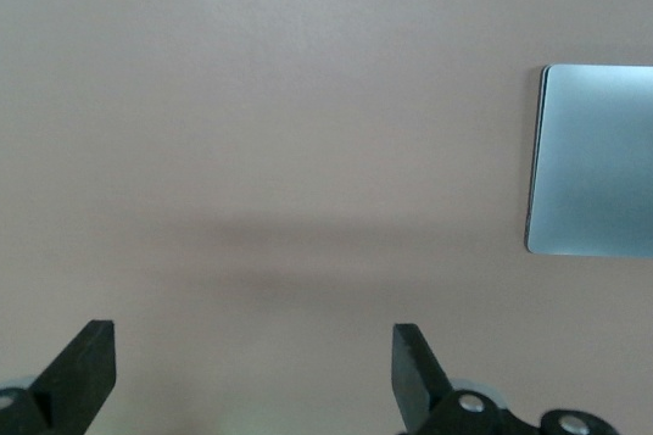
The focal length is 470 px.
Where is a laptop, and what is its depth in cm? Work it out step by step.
Pixel: (600, 202)
Opposite edges: (597, 255), (602, 66)
Span in pixels = sqrt((602 - 597)^2 + (255 - 66)^2) = 189 px
Actual span: about 20.8 cm
Distance from the camera = focal length * actual span / span in pixels = 470 * 20.8 / 189 = 51.7 cm
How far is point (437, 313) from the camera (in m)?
0.545
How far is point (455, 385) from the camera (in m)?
0.554
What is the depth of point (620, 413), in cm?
55.0
